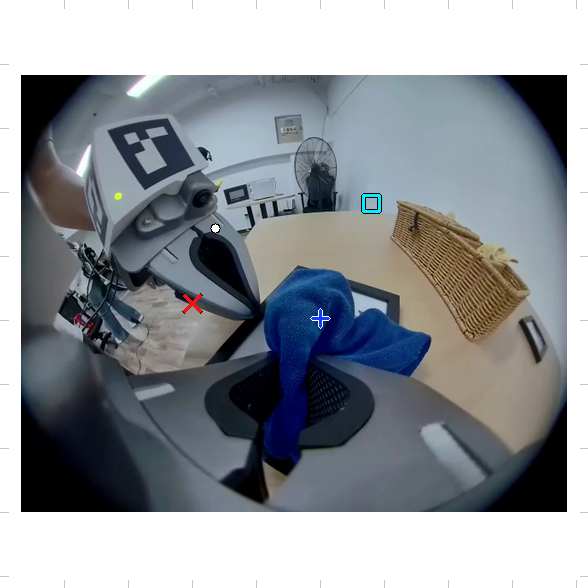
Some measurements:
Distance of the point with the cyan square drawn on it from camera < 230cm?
yes
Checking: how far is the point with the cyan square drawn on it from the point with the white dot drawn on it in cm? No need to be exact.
162cm
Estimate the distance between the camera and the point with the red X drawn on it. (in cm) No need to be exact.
10cm
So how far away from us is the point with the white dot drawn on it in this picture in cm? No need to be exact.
11cm
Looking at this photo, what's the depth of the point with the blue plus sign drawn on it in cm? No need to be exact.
10cm
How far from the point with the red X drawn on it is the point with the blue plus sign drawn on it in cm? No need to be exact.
11cm
